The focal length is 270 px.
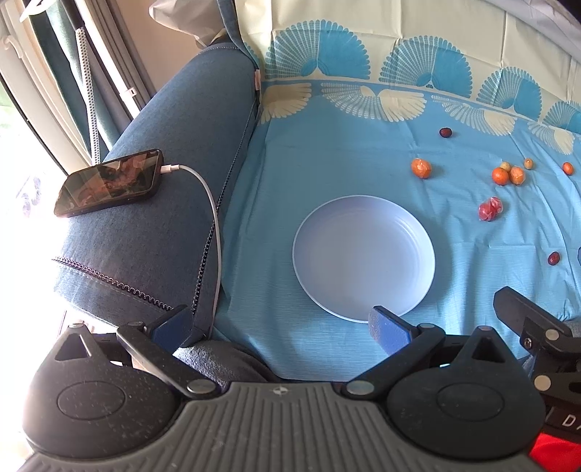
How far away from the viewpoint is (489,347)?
0.240 ft

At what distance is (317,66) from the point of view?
0.56 metres

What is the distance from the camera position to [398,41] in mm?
478

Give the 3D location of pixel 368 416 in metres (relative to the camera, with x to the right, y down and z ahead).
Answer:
(0.019, 0.039, 0.049)

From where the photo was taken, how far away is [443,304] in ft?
1.03

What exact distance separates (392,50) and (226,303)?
669 millimetres

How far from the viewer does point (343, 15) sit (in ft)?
1.49

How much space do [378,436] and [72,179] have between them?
0.41 metres

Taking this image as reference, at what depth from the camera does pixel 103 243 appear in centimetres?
24.3

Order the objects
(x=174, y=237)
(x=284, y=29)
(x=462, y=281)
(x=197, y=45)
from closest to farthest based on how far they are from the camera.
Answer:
(x=174, y=237) < (x=462, y=281) < (x=284, y=29) < (x=197, y=45)

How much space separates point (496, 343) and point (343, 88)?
67.8cm

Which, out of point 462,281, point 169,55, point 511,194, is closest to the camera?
point 462,281

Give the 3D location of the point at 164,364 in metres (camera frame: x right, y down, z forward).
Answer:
(-0.035, 0.036, 0.070)

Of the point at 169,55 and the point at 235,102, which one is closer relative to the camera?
the point at 235,102

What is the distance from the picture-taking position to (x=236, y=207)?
17.08 inches

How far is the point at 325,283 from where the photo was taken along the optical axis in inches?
13.68

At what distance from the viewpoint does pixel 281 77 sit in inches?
23.12

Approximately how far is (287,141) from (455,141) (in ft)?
1.23

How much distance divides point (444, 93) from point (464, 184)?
336 mm

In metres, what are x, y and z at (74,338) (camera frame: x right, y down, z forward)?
(-0.079, 0.036, 0.075)

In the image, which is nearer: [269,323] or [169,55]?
[269,323]

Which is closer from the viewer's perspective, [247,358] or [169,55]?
[247,358]
